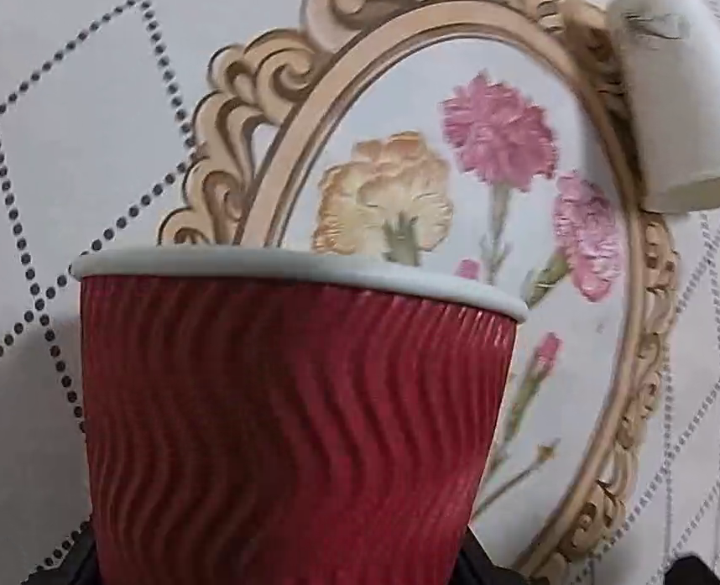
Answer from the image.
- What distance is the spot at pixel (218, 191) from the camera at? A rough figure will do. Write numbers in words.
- one hundred forty-eight millimetres
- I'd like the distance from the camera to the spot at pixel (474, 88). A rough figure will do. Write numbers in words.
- one hundred seventy-eight millimetres
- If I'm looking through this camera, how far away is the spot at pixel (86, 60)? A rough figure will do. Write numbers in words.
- one hundred thirty-five millimetres
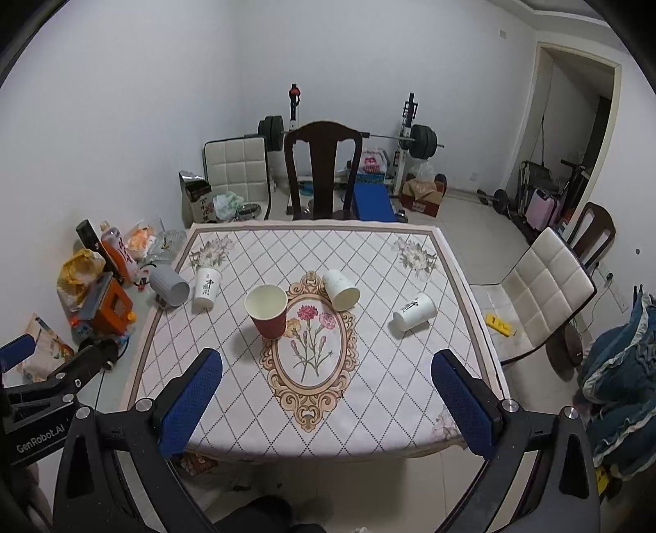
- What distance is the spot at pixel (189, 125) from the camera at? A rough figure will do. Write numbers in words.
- one thousand seventy-one millimetres
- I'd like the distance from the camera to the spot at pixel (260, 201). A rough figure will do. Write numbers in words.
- one thousand five hundred twenty-three millimetres
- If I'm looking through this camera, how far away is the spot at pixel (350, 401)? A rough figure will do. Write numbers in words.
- four hundred seventy millimetres
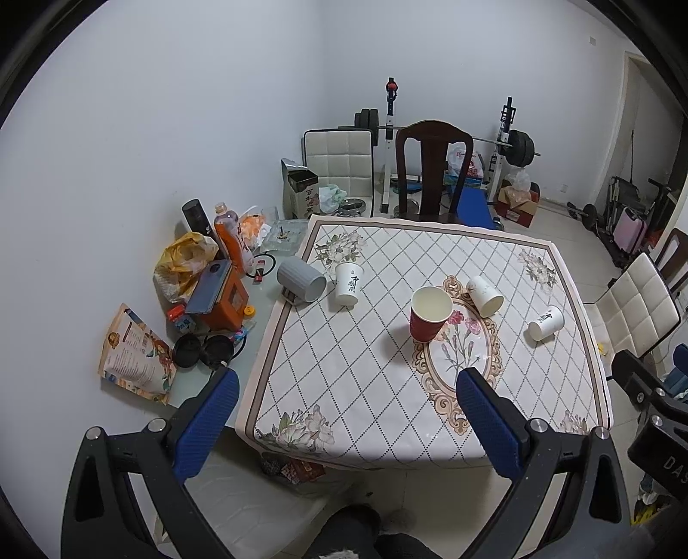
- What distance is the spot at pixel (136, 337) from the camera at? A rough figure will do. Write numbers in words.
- four hundred forty-one millimetres
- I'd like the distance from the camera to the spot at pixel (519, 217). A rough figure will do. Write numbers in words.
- one thousand nine hundred ninety-six millimetres
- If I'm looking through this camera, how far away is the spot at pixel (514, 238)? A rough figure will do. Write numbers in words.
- seven hundred ninety-one millimetres
